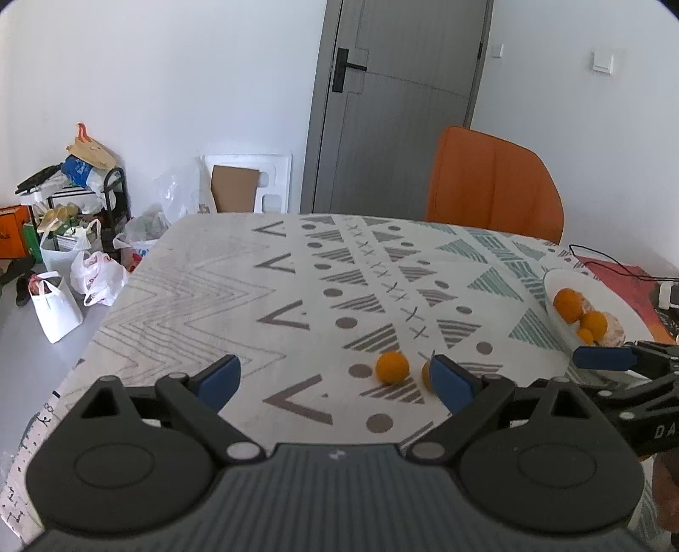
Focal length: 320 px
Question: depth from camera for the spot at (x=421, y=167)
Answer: Somewhere near 1.65 m.

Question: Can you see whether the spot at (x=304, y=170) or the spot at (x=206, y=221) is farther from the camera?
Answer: The spot at (x=304, y=170).

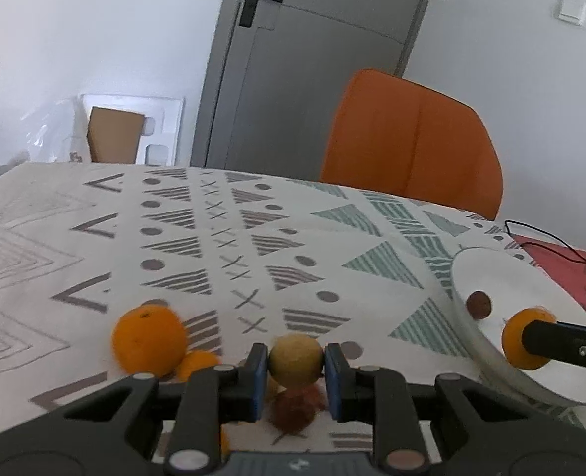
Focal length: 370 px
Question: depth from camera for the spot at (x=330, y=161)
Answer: Somewhere near 0.65 m.

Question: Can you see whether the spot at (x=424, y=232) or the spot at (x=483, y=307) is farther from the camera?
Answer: The spot at (x=424, y=232).

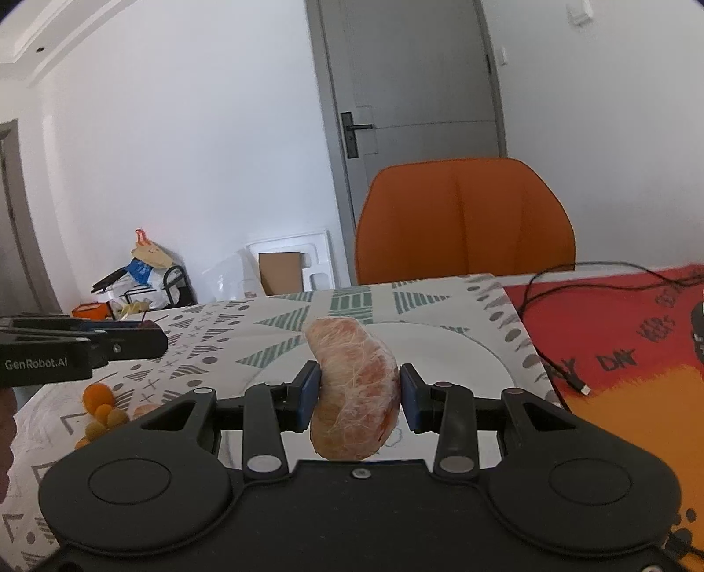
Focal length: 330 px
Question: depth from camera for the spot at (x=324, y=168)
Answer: Somewhere near 1.56 m.

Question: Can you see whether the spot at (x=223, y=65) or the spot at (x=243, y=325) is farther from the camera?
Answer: The spot at (x=223, y=65).

